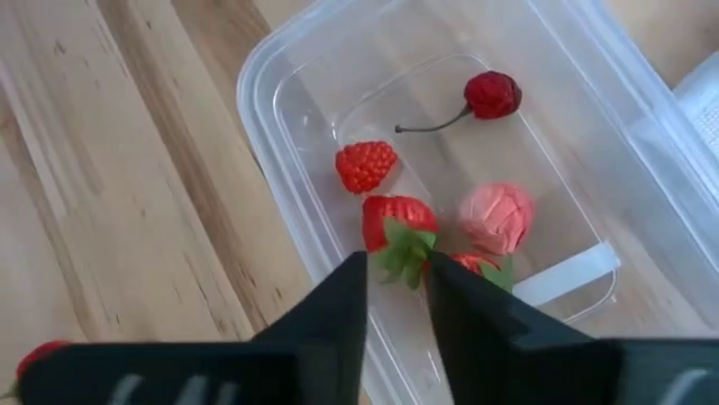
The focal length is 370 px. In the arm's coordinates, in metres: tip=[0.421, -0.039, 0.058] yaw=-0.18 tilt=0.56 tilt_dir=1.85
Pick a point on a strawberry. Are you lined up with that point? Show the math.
Strawberry: pixel (398, 225)
Spot straight below the gripper: (424, 262)
Error right in the image: about -0.003 m
Error up in the image: about 0.014 m
Image right, in the arm's axes = (cos(yaw), sin(yaw)) = (cos(-0.18), sin(-0.18)) = (0.984, -0.179)
Image up, in the arm's axes = (-sin(yaw), cos(yaw)) = (0.179, 0.984)
Move = error right * image right + error up * image up = -0.003 * (0.984, -0.179) + 0.014 * (0.179, 0.984) = (0.000, 0.014) m
Goal = tip + move = (0.421, -0.039) + (0.000, 0.014) = (0.421, -0.025) m
Distance to move = sqrt(0.000^2 + 0.014^2) = 0.014 m
Lined up (within 0.02 m)? 0.014 < 0.02, so yes
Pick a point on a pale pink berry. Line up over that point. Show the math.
Pale pink berry: pixel (495, 216)
Spot straight below the gripper: (424, 262)
Error right in the image: about 0.031 m
Error up in the image: about 0.018 m
Image right, in the arm's axes = (cos(yaw), sin(yaw)) = (cos(-0.18), sin(-0.18)) = (0.984, -0.179)
Image up, in the arm's axes = (-sin(yaw), cos(yaw)) = (0.179, 0.984)
Move = error right * image right + error up * image up = 0.031 * (0.984, -0.179) + 0.018 * (0.179, 0.984) = (0.034, 0.012) m
Goal = tip + move = (0.421, -0.039) + (0.034, 0.012) = (0.455, -0.027) m
Distance to move = sqrt(0.034^2 + 0.012^2) = 0.036 m
Lined up to begin with (within 0.02 m)? 0.036 >= 0.02, so no
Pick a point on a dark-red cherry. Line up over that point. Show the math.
Dark-red cherry: pixel (492, 95)
Spot straight below the gripper: (424, 262)
Error right in the image: about 0.032 m
Error up in the image: about 0.070 m
Image right, in the arm's axes = (cos(yaw), sin(yaw)) = (cos(-0.18), sin(-0.18)) = (0.984, -0.179)
Image up, in the arm's axes = (-sin(yaw), cos(yaw)) = (0.179, 0.984)
Move = error right * image right + error up * image up = 0.032 * (0.984, -0.179) + 0.070 * (0.179, 0.984) = (0.044, 0.063) m
Goal = tip + move = (0.421, -0.039) + (0.044, 0.063) = (0.465, 0.024) m
Distance to move = sqrt(0.044^2 + 0.063^2) = 0.077 m
Lined up to begin with (within 0.02 m)? 0.077 >= 0.02, so no
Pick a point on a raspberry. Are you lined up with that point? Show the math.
Raspberry: pixel (365, 165)
Spot straight below the gripper: (424, 262)
Error right in the image: about -0.023 m
Error up in the image: about 0.043 m
Image right, in the arm's axes = (cos(yaw), sin(yaw)) = (cos(-0.18), sin(-0.18)) = (0.984, -0.179)
Image up, in the arm's axes = (-sin(yaw), cos(yaw)) = (0.179, 0.984)
Move = error right * image right + error up * image up = -0.023 * (0.984, -0.179) + 0.043 * (0.179, 0.984) = (-0.015, 0.046) m
Goal = tip + move = (0.421, -0.039) + (-0.015, 0.046) = (0.406, 0.007) m
Distance to move = sqrt((-0.015)^2 + 0.046^2) = 0.048 m
Lined up (within 0.02 m)? 0.048 >= 0.02, so no
